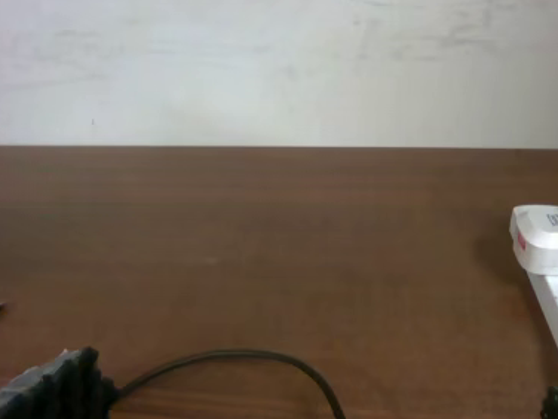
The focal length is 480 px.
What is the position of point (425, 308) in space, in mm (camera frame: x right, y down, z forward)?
(109, 73, 349)

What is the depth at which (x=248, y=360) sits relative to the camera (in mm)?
325

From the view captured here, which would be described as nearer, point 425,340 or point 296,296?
point 425,340

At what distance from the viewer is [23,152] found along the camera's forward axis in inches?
26.77

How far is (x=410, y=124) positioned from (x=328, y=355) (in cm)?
36.1

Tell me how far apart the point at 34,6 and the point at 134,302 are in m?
0.414

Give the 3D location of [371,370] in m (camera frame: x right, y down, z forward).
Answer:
(0.060, 0.103, 0.306)

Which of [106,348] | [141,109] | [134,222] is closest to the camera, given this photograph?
[106,348]

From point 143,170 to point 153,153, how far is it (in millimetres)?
51

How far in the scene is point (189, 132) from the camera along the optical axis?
64.7 centimetres

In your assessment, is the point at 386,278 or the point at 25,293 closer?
the point at 386,278

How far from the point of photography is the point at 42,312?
0.388 metres

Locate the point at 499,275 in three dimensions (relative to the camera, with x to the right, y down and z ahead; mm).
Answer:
(179, 54, 372)

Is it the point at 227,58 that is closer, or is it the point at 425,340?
the point at 425,340

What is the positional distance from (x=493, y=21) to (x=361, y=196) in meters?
0.250

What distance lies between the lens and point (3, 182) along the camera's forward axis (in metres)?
0.599

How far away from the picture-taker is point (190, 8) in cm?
56.6

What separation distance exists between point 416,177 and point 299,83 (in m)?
0.184

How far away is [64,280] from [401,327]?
0.910ft

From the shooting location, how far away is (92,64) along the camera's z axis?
24.48 inches

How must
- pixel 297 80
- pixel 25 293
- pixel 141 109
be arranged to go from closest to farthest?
pixel 25 293, pixel 297 80, pixel 141 109

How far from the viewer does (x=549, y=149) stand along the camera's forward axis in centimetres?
56.8

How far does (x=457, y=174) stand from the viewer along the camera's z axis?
1.730 ft
